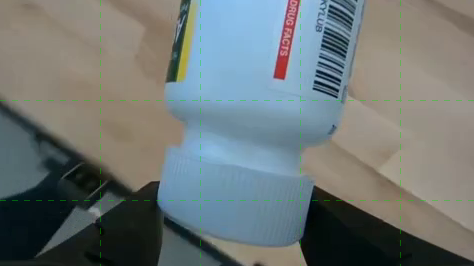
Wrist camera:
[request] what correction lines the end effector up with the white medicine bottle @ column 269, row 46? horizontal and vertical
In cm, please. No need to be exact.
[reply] Right 1 centimetre, then up 5 centimetres.
